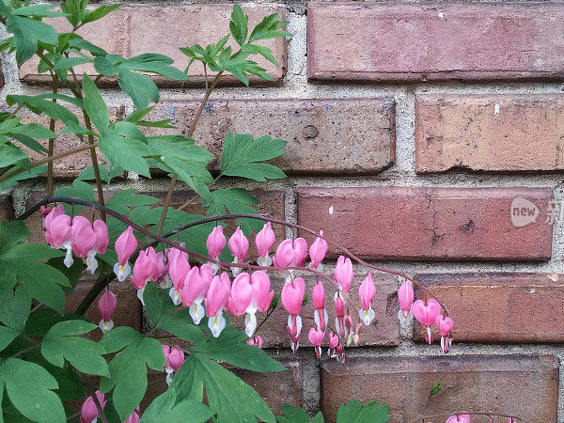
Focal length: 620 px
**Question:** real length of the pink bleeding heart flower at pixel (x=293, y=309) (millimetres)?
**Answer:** close to 41 mm

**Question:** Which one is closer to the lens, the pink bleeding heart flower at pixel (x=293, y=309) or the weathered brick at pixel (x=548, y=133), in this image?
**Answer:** That would be the pink bleeding heart flower.

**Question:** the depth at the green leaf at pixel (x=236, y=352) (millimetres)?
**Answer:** Around 377 mm.

